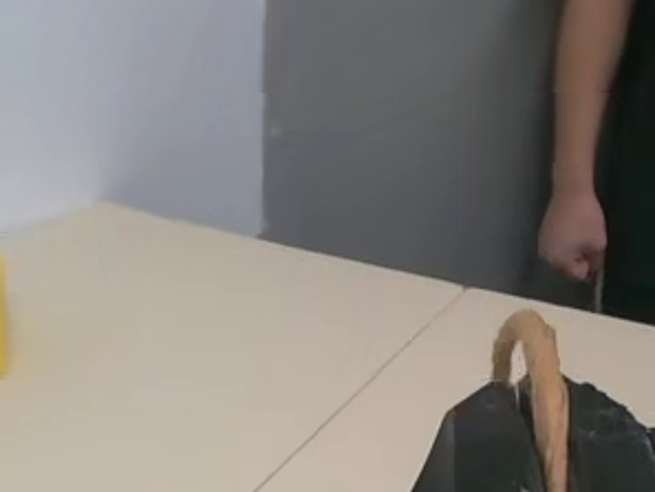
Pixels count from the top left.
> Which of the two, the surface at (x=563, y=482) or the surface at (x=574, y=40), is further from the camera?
the surface at (x=574, y=40)
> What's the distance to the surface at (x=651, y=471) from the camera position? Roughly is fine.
7cm
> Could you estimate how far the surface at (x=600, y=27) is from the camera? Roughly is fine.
89cm
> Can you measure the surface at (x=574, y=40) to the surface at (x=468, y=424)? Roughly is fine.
89cm
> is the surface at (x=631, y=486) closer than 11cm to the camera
yes
